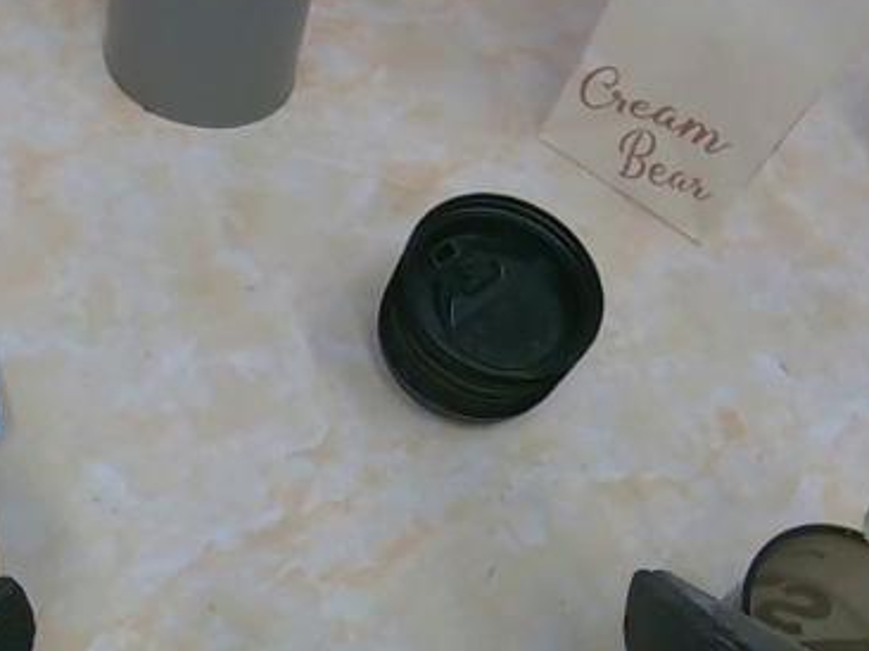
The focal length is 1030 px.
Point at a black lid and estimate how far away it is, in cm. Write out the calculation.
Location: (497, 295)
Opposite edges: (439, 412), (540, 211)
Span in the image = √((540 - 439)² + (412 - 211)²) = 225 px
Real span ≈ 10.3 cm
Distance = focal length · real span / span in the image = 1030 · 10.3 / 225 = 47.2 cm
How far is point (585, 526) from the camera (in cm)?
46.9
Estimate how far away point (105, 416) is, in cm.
44.4
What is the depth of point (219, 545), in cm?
42.6
